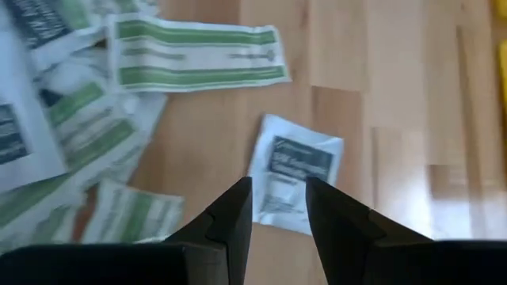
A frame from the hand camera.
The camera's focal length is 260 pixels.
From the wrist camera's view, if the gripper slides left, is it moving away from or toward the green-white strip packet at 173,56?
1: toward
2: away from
1

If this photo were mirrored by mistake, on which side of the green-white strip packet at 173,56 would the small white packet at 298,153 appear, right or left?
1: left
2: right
1

